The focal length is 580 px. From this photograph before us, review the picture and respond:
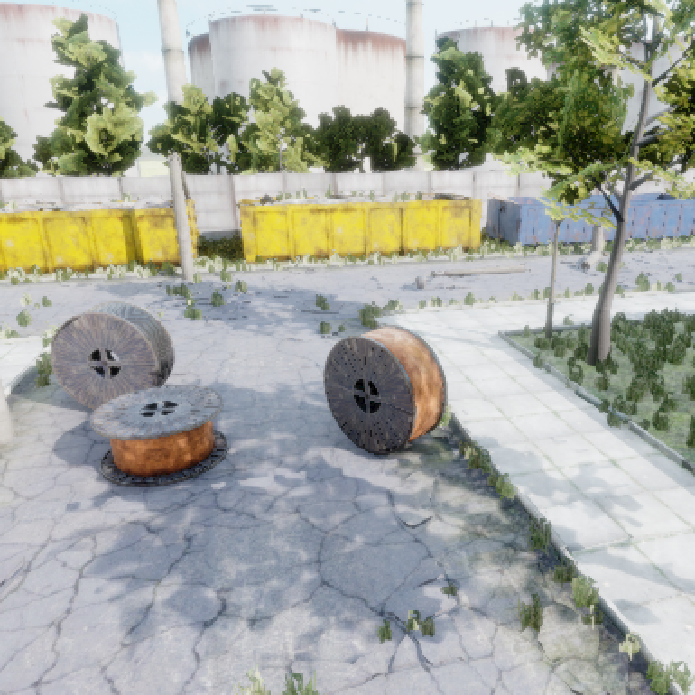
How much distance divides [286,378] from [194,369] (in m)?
2.44

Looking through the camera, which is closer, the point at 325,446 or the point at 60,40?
the point at 325,446

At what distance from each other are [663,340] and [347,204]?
16.7 m

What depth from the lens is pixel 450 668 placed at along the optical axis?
5687 millimetres

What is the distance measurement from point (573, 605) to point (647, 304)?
1523 centimetres

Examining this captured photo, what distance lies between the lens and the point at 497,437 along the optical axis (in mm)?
10307

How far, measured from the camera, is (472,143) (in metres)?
38.4

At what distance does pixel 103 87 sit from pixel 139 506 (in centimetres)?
3058

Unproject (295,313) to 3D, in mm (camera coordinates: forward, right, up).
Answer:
(19098, -1620, 1094)

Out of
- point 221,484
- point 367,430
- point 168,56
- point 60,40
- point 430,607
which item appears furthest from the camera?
point 168,56

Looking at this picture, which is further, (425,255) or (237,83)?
(237,83)

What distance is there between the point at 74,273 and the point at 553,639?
24971 millimetres

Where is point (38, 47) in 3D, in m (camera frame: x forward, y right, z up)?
(55.69, -27.40, 26.85)

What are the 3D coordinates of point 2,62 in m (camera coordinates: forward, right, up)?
(56.00, -30.65, 25.56)

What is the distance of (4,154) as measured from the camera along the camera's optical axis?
1598 inches

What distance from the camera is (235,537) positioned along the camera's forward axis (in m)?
7.99

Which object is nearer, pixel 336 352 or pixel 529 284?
pixel 336 352

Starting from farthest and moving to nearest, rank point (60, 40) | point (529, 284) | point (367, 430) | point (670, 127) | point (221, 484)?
point (60, 40) > point (529, 284) > point (670, 127) > point (367, 430) > point (221, 484)

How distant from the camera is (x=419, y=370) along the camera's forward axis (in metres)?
9.21

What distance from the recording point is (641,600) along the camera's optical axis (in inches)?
250

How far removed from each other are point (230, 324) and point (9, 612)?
11.8m

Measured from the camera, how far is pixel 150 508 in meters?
8.78

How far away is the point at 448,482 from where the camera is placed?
8.96 m
